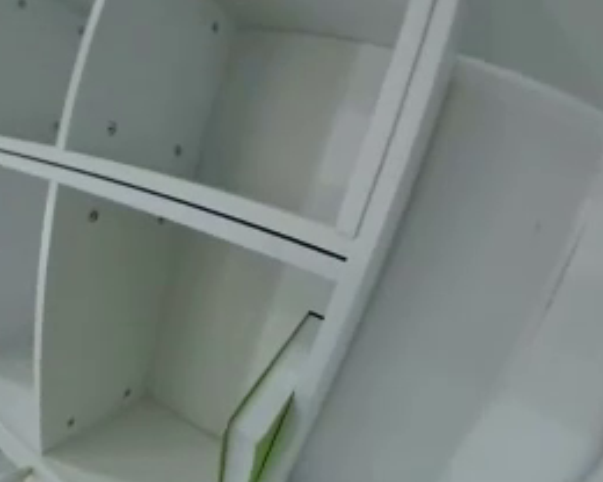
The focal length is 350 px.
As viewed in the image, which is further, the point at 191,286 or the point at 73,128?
the point at 191,286

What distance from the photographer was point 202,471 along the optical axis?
45.6 centimetres

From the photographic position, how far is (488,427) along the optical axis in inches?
16.80

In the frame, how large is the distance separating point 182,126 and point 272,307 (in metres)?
0.30

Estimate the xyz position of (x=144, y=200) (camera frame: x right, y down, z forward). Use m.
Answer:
(-0.134, -0.039, 0.290)

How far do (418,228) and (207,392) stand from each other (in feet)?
1.42

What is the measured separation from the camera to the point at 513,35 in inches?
13.97

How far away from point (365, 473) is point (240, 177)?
507mm

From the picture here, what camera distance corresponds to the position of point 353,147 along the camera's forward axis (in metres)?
0.49

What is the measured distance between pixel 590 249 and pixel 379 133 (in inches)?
14.58

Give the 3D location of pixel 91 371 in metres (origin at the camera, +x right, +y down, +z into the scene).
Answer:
(-0.312, 0.185, 0.438)

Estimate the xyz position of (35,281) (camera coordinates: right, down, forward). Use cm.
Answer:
(-56.2, 6.4, 62.4)

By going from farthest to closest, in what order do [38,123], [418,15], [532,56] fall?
[38,123]
[532,56]
[418,15]

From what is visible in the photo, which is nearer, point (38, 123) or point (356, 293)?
point (356, 293)

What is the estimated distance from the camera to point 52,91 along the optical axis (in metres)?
0.55

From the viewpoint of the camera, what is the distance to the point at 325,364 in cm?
24.6

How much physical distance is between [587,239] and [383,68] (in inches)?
13.72

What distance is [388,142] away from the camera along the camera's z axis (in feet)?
0.77

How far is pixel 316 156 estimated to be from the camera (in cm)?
50.1

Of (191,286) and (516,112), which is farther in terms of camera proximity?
(191,286)

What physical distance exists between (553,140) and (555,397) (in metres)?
0.34

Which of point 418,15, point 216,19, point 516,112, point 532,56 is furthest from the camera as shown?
point 216,19

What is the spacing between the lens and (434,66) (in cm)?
22.7
